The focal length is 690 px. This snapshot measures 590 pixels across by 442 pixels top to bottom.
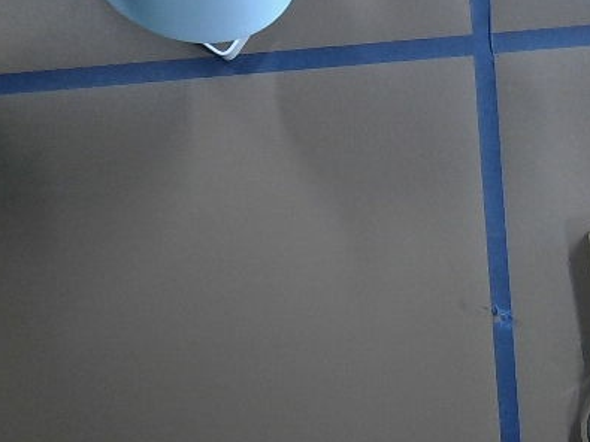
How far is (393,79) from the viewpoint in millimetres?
332

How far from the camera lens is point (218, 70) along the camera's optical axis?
13.26 inches

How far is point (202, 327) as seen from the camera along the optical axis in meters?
0.339

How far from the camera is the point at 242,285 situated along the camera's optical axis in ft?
1.107

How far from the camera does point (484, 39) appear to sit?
33.0 centimetres

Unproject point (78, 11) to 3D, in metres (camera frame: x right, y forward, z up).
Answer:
(-0.102, 0.339, 0.099)

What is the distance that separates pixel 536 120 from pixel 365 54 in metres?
0.089

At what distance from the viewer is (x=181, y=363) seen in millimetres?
339

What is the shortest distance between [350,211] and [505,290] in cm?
8.5

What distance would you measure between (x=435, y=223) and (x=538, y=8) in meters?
0.114

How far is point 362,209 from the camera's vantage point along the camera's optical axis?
0.334m

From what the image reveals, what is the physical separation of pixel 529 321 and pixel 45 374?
9.27 inches

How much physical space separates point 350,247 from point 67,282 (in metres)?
0.136

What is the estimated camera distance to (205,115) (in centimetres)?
33.6

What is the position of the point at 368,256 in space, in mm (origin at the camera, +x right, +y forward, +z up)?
(35, 334, -17)

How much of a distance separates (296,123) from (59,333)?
6.00 inches

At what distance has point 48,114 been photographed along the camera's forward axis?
1.114 feet

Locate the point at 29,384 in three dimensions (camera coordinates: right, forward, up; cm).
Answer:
(-12.8, 34.3, -7.9)
